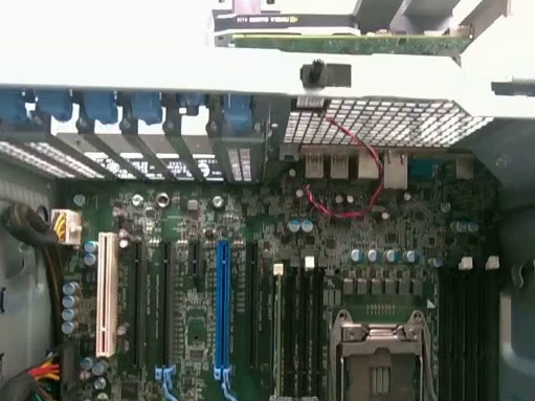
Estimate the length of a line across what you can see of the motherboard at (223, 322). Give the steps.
Actual size ≈ 27.3 cm
Opposite edges: (69, 337), (439, 303)
Size in the image = sqrt((439 - 69)^2 + (337 - 303)^2) = 372 px
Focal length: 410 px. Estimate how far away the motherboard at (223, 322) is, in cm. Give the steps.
Depth = focal length * actual size / size in the image = 410 * 27.3 / 372 = 30.1 cm
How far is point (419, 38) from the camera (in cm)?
24.7
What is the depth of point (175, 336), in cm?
29.9
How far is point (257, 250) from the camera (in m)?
0.296
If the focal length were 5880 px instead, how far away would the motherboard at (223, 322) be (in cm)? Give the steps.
Depth = focal length * actual size / size in the image = 5880 * 27.3 / 372 = 431.5 cm
